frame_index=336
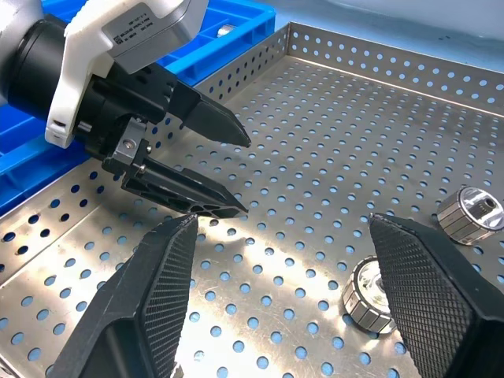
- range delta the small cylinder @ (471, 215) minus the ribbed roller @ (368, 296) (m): 0.038
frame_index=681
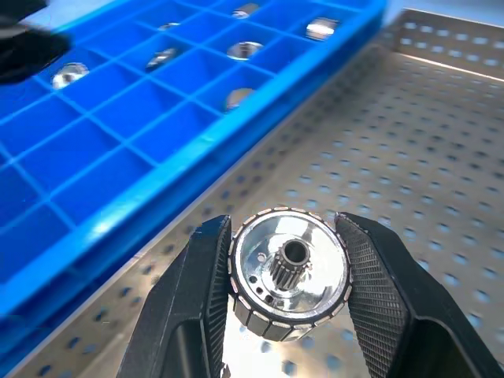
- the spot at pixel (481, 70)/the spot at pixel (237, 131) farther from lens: spot at pixel (481, 70)
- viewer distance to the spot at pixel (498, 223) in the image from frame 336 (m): 0.205
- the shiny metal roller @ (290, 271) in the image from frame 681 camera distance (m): 0.084
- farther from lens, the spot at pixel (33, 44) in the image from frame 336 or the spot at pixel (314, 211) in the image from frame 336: spot at pixel (314, 211) in the image from frame 336
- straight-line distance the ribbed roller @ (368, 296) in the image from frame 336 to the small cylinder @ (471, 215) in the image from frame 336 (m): 0.101
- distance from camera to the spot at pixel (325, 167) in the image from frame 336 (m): 0.272
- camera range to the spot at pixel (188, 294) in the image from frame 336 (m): 0.093
